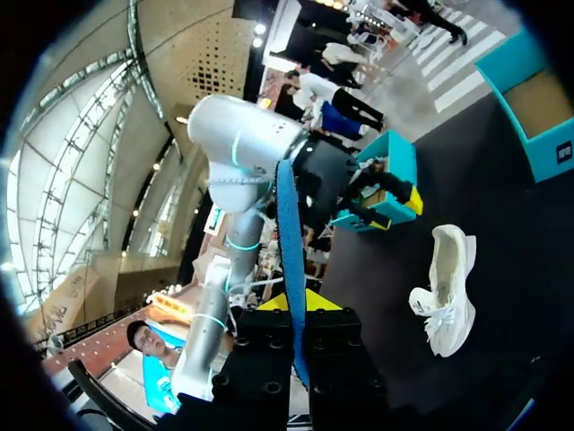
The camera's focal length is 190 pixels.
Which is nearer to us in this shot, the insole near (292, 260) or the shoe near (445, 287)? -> The insole is closer to the camera.
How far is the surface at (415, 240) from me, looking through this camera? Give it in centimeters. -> Roughly 49.5 centimeters from the viewpoint.
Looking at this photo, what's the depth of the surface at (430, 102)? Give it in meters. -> That's 1.412 meters.
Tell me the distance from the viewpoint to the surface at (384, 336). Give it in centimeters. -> 45.9 centimeters from the camera.
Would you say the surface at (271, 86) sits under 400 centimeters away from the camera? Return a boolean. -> False
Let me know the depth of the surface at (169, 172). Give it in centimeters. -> Roughly 533.0 centimeters.
